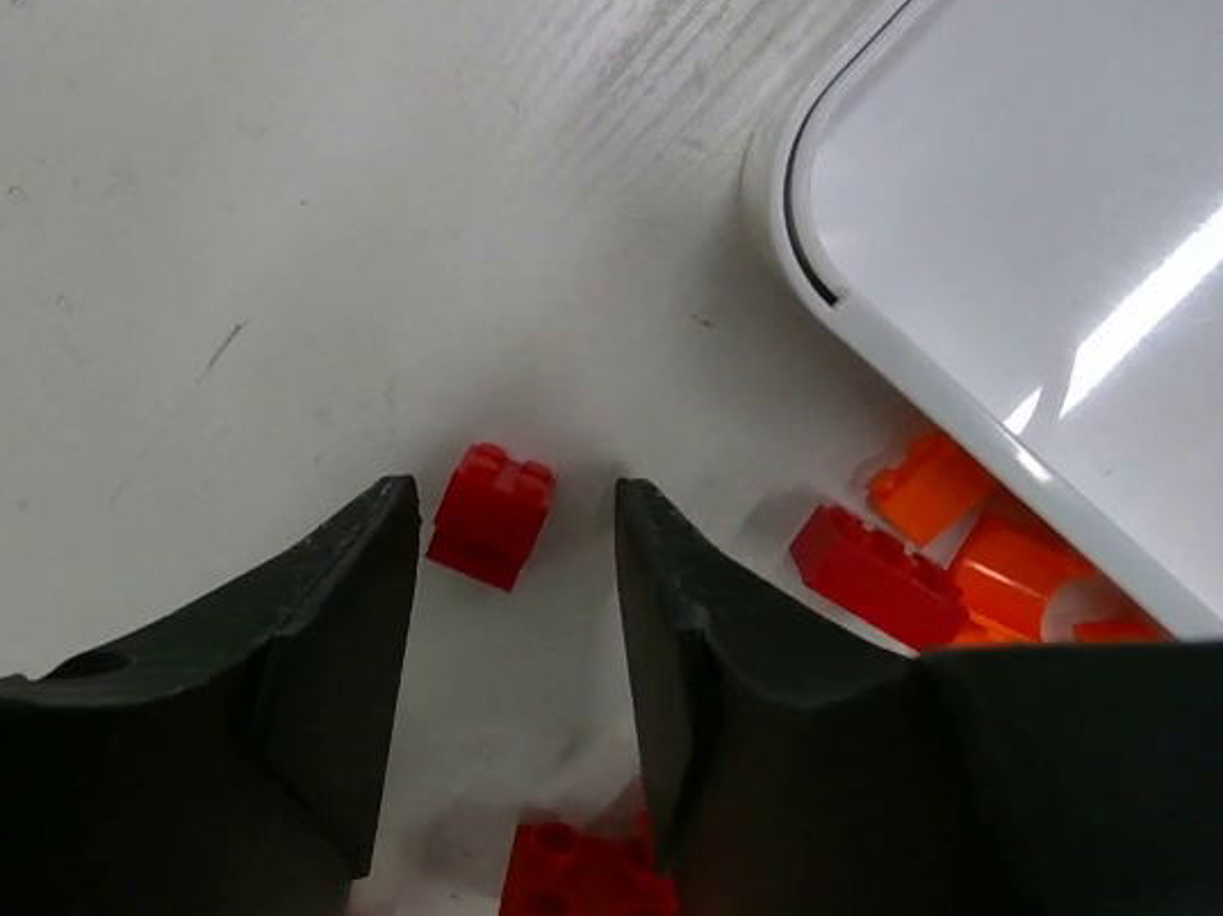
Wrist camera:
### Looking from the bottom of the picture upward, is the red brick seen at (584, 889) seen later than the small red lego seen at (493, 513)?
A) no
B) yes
A

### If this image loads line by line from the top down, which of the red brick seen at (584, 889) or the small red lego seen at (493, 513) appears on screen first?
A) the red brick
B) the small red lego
B

